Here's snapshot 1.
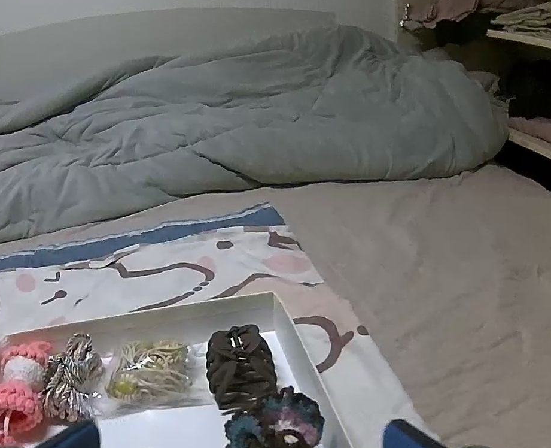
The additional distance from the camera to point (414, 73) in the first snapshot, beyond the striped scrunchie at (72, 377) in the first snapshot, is 29in.
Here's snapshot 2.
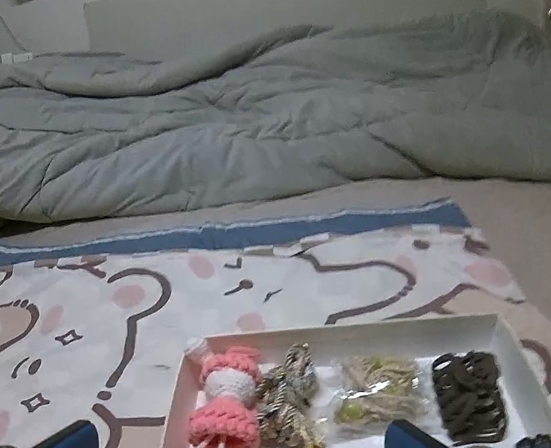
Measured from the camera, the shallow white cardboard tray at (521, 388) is 14in away.
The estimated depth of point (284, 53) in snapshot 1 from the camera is 45in.
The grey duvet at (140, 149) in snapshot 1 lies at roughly 33in from the camera.
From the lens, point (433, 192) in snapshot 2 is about 30in away.
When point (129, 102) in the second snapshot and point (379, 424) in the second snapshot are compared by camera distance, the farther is point (129, 102) in the second snapshot.
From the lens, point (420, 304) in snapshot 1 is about 21in away.
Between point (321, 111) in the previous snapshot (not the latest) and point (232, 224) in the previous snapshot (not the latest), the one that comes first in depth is point (232, 224) in the previous snapshot (not the latest).
